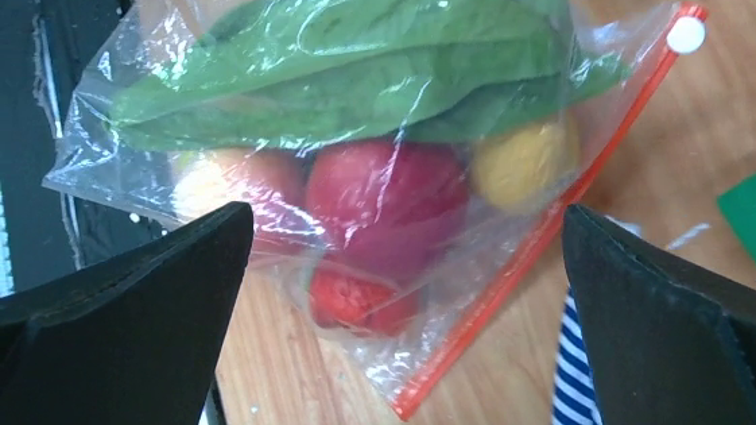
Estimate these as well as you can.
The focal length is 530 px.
**Question:** I need to know whether the orange zip strip @ [406, 405] is less than 270 mm from the hand's fingertips. (yes/no)
**Answer:** Yes

